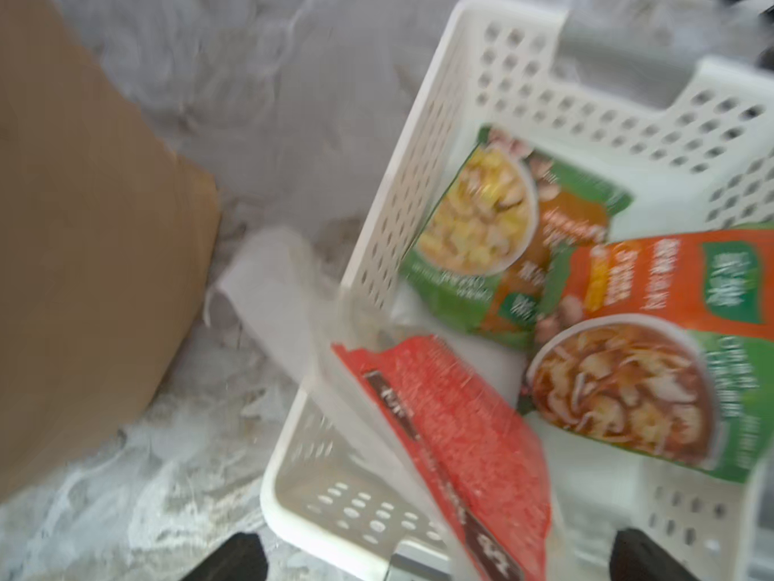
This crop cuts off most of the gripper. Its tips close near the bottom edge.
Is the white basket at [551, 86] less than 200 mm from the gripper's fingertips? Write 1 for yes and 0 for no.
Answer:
0
